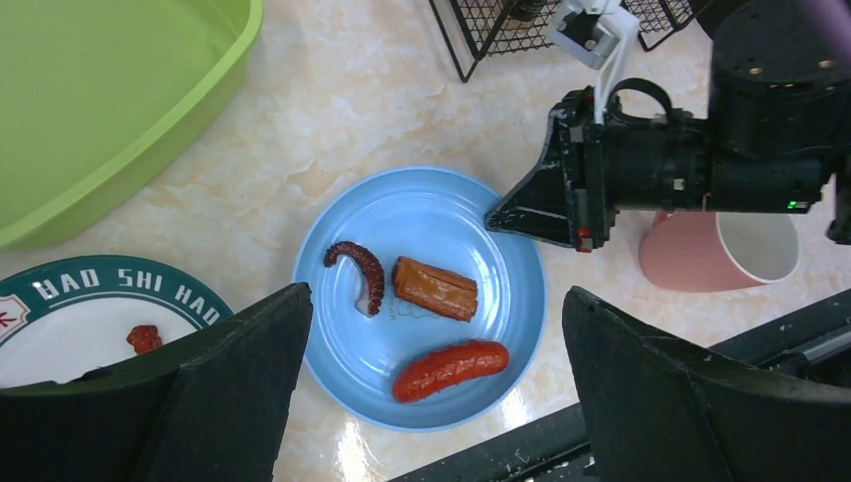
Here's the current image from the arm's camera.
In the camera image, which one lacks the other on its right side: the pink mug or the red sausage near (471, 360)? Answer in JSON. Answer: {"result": "the pink mug"}
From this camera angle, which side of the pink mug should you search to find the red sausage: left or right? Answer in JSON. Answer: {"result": "left"}
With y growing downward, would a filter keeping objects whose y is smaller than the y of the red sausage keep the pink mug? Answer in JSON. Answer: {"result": "yes"}
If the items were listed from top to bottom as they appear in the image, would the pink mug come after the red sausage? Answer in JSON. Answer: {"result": "no"}
